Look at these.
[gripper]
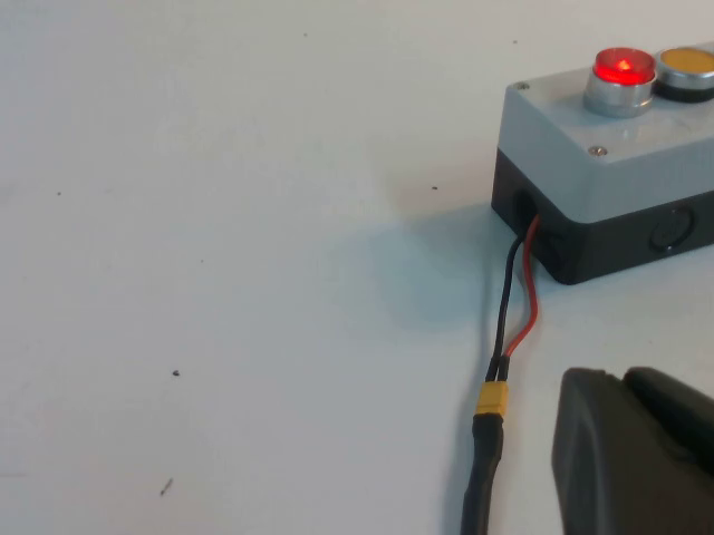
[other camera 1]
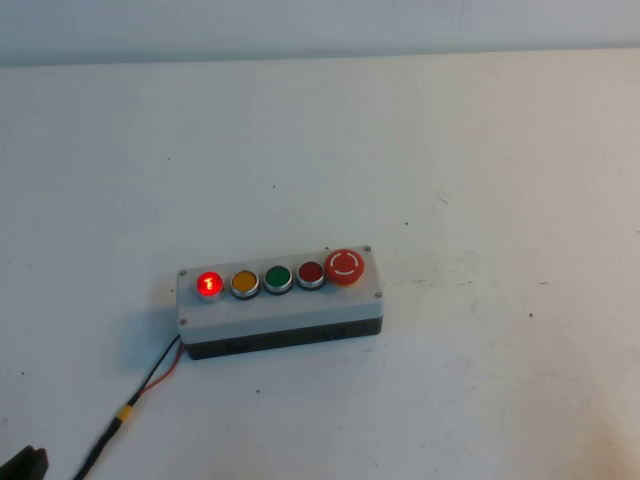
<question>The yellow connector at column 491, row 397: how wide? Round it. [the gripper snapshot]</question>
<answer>Approximately 1 cm.</answer>
